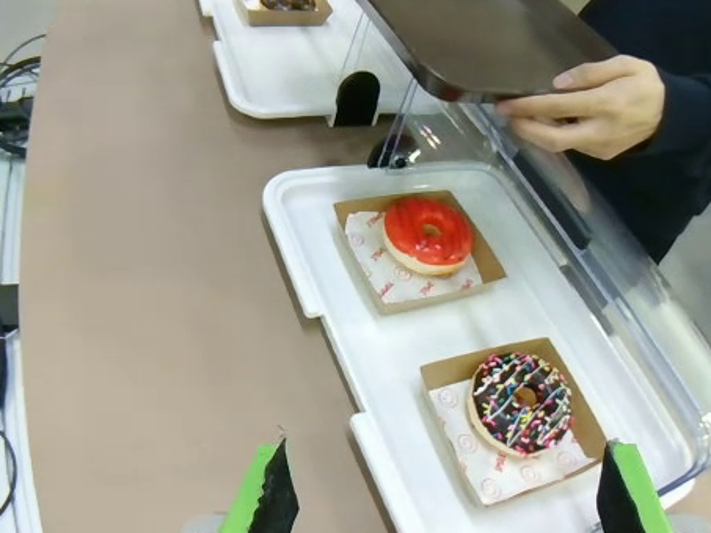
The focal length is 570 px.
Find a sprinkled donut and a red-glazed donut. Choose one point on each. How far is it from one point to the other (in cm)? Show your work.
Sprinkled donut: at (521, 397), depth ≈ 47.4 cm
Red-glazed donut: at (427, 235), depth ≈ 56.9 cm
Difference across the image ≈ 16.8 cm
Depth difference = 56.9 - 47.4 = 9.5 cm
Distance = √(difference across the image² + depth difference²) = √(16.8² + 9.5²) = 19.3 cm
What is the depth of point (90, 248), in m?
0.470
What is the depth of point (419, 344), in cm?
51.7
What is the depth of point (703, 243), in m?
2.534
